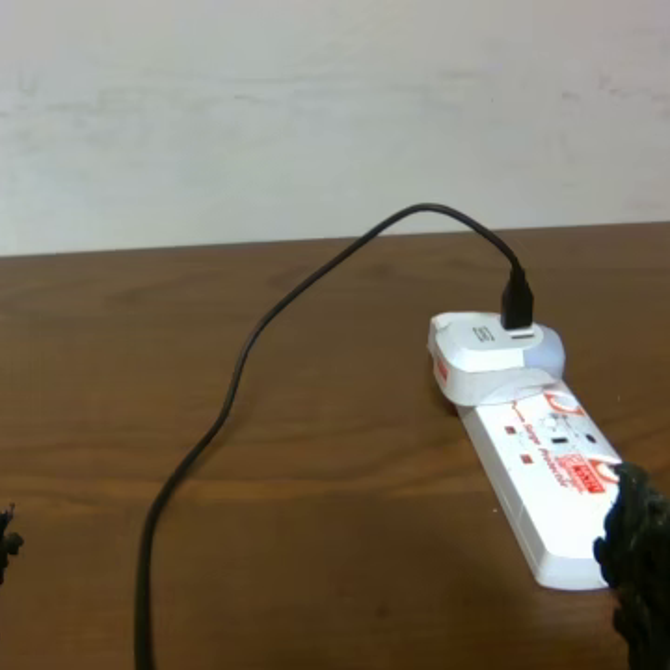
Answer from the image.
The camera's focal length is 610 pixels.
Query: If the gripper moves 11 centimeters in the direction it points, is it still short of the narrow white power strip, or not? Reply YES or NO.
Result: YES
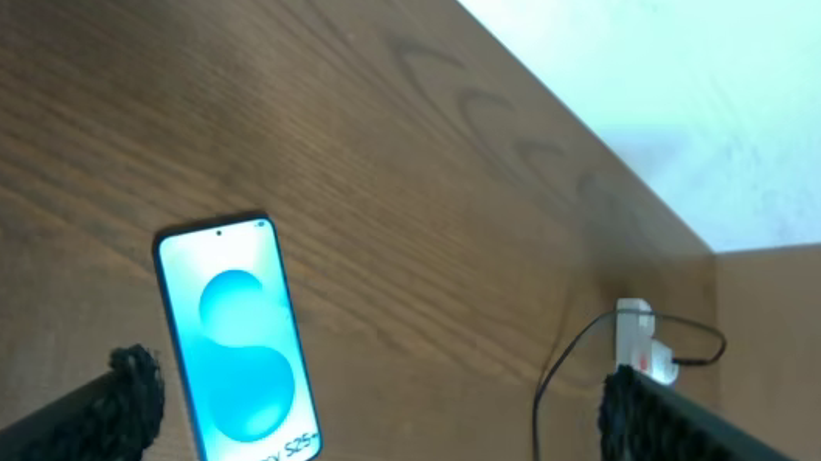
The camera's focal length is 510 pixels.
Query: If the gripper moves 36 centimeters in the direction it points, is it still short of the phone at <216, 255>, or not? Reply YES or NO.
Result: NO
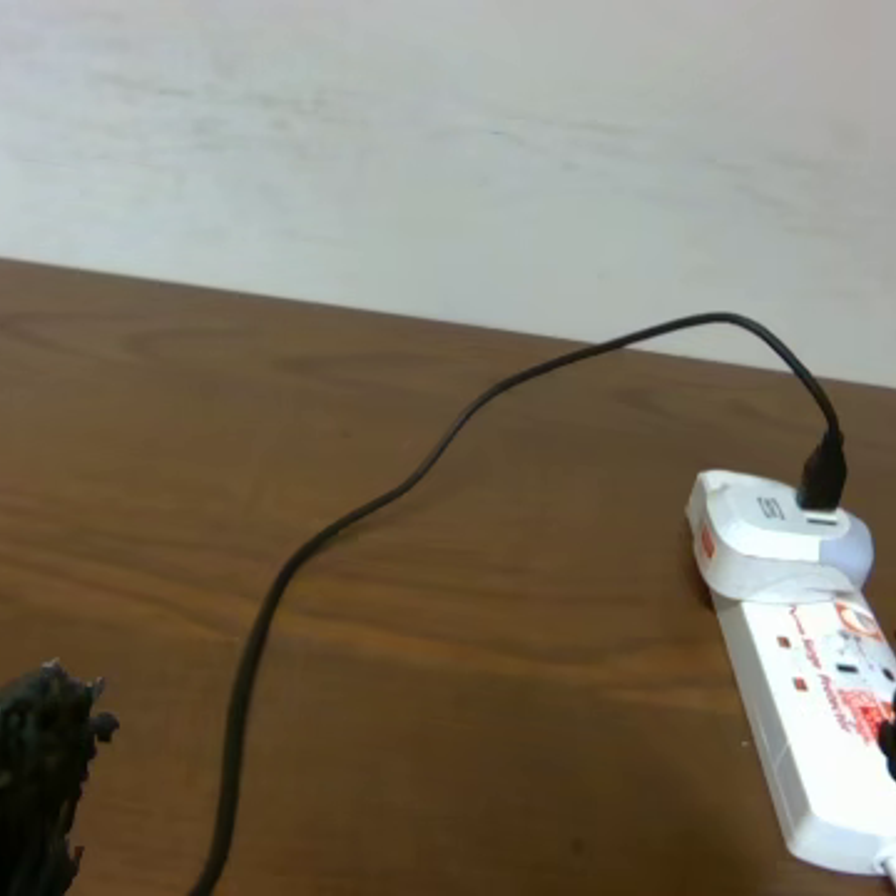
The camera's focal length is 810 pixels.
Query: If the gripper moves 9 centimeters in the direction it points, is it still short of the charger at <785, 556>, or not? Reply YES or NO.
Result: YES
